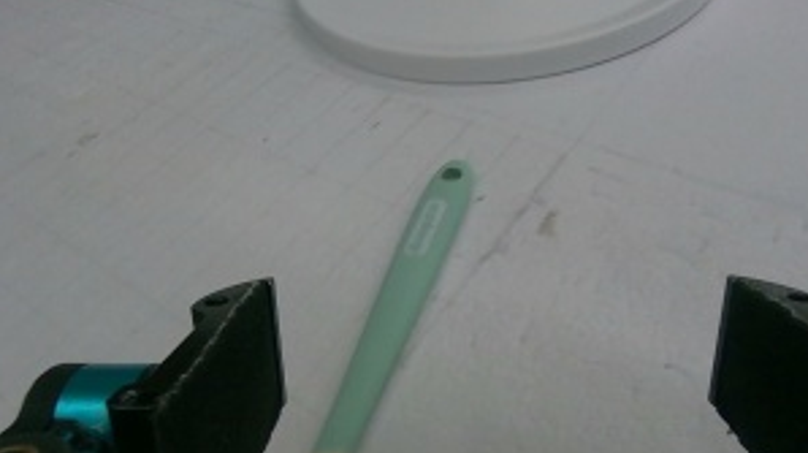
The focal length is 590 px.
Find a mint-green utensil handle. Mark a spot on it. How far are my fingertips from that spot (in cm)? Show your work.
Where the fingertips would meet: at (482, 324), depth ~ 11.2 cm
Mint-green utensil handle: at (437, 215), depth ~ 19.1 cm
Ahead = object depth - fingertip depth = 19.1 - 11.2 = 7.9 cm
Right of the fingertips ~ -0.8 cm
Down from the fingertips ~ -3.0 cm
Distance = sqrt(ahead**2 + right**2 + down**2) = sqrt(7.9**2 + (-0.8)**2 + (-3.0)**2) = 8.5 cm
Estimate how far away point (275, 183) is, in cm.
21.6
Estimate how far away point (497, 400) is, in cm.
15.3
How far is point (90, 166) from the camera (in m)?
0.239
